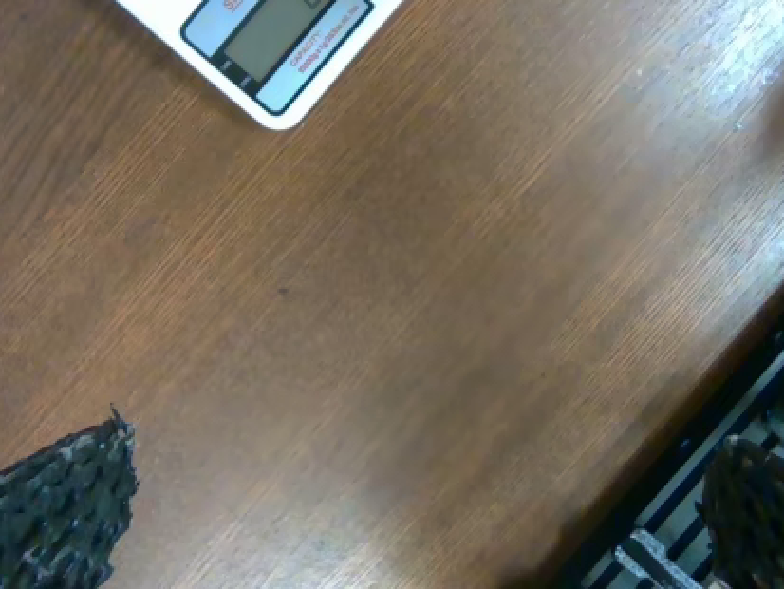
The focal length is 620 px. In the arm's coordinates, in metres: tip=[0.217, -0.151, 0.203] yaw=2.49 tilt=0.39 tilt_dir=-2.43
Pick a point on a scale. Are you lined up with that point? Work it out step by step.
Scale: pixel (287, 19)
Spot straight below the gripper: (391, 281)
Error right in the image ≈ -0.048 m
Error up in the image ≈ 0.121 m
Image right, in the arm's axes = (cos(yaw), sin(yaw)) = (cos(2.49), sin(2.49)) = (-0.795, 0.606)
Image up, in the arm's axes = (-sin(yaw), cos(yaw)) = (-0.606, -0.795)
Move = error right × image right + error up × image up = -0.048 × (-0.795, 0.606) + 0.121 × (-0.606, -0.795) = (-0.035, -0.125) m
Goal = tip + move = (0.217, -0.151) + (-0.035, -0.125) = (0.182, -0.276) m
Distance to move = √((-0.035)² + (-0.125)²) = 0.130 m
Lined up (within 0.02 m)? 0.130 ≥ 0.02, so no
